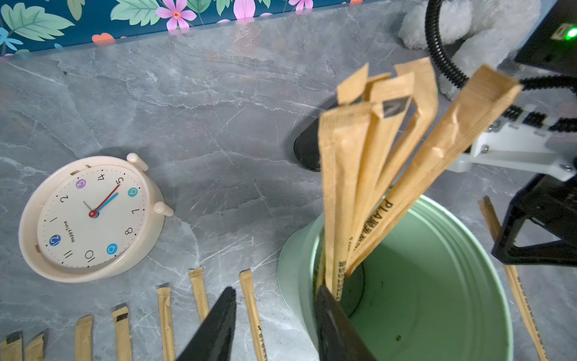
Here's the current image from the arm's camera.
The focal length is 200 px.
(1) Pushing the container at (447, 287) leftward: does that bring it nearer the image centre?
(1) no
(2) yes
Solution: (2) yes
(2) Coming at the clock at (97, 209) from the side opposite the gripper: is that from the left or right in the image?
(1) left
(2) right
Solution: (1) left
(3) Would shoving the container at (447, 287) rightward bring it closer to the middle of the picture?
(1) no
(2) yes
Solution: (1) no
